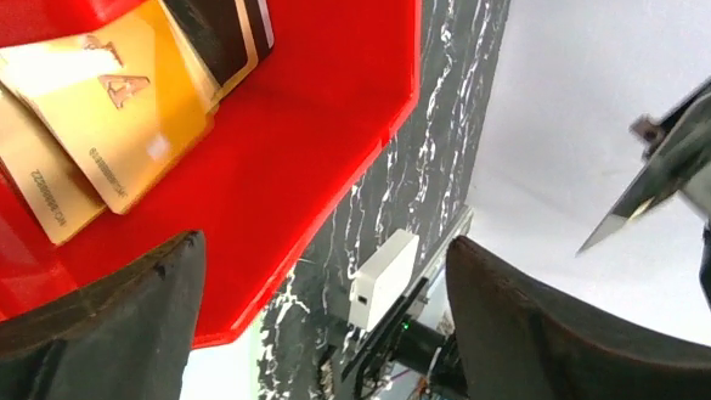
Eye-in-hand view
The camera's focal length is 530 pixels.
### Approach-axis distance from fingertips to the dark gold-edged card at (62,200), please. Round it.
Around 3 centimetres

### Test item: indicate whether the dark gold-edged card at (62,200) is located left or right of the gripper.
Left

